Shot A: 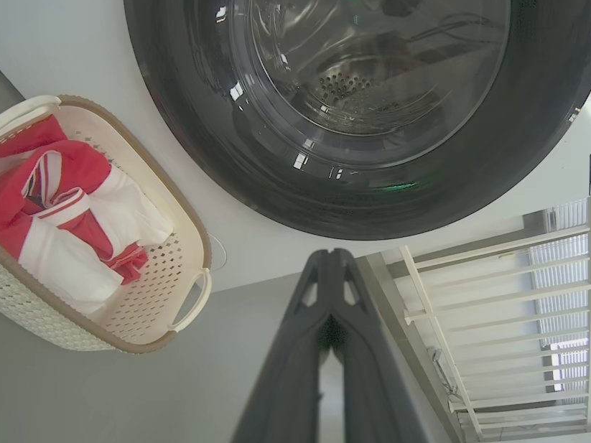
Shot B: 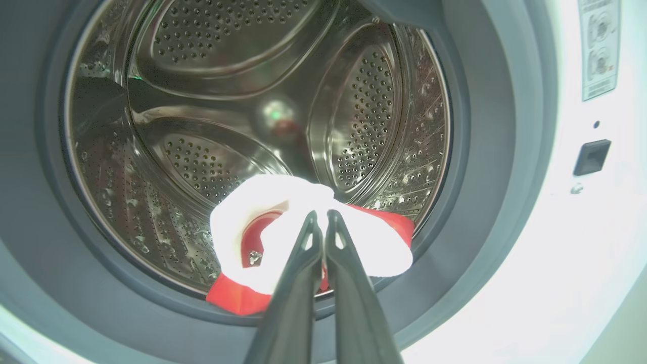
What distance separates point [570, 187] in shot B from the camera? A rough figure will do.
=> about 16 cm
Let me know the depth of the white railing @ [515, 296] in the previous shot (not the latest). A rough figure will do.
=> about 182 cm
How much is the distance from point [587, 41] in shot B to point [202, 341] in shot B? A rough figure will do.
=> about 35 cm
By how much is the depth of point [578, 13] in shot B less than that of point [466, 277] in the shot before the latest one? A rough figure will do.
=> 177 cm
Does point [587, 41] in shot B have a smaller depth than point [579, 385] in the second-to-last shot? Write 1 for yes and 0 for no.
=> 1
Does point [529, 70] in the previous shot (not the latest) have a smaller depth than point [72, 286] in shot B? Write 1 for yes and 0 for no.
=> 0
